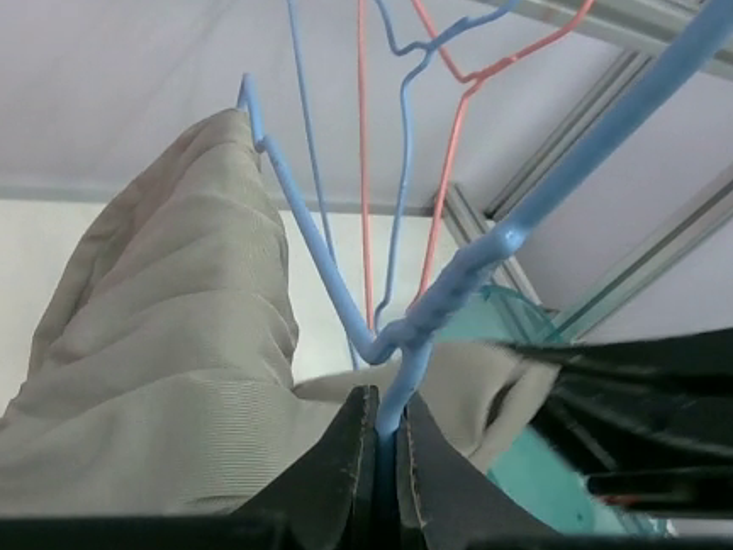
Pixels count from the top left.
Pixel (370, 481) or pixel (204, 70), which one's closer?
pixel (370, 481)
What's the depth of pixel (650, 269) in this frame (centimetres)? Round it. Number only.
78
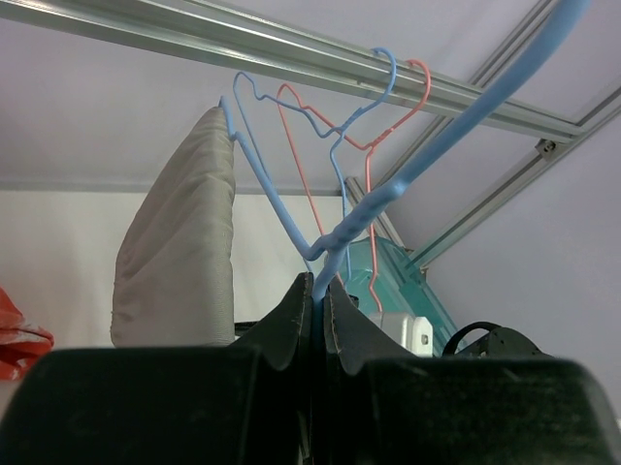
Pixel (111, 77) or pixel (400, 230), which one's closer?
pixel (111, 77)
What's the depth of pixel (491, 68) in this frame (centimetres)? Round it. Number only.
83
